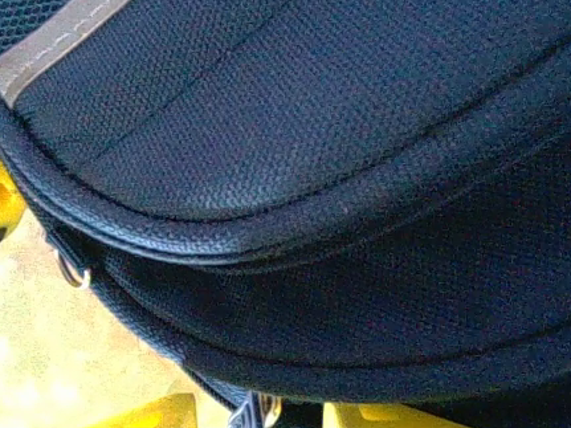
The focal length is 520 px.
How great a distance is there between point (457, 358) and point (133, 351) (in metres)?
0.173

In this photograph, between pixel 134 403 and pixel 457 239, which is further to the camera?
pixel 134 403

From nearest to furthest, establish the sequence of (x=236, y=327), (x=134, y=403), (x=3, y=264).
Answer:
(x=236, y=327), (x=134, y=403), (x=3, y=264)

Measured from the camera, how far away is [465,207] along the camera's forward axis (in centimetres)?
7.4

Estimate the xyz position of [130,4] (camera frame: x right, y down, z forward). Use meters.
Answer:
(-0.025, -0.034, 0.082)

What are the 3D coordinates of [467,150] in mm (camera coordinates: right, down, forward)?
(21, -8, 62)

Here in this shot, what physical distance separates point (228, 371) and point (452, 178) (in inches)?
1.85

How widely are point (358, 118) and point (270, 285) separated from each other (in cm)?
3.1

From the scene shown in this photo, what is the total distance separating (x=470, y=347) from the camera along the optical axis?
7.3 cm

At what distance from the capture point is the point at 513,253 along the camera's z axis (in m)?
0.074

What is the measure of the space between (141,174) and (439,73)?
0.044m

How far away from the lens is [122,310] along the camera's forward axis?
91mm

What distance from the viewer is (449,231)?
0.247 feet

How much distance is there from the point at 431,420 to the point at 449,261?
0.078ft

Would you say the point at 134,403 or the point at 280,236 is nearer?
the point at 280,236

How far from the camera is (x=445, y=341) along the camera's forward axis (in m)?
0.075

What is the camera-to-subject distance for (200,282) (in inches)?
3.40

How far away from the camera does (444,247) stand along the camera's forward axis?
76mm

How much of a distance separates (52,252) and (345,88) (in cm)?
21.8

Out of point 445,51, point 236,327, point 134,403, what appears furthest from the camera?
point 134,403

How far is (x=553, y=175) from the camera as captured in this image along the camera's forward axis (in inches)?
2.81

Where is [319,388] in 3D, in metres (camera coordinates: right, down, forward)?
(0.005, 0.026, 0.078)

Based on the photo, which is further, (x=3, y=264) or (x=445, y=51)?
(x=3, y=264)
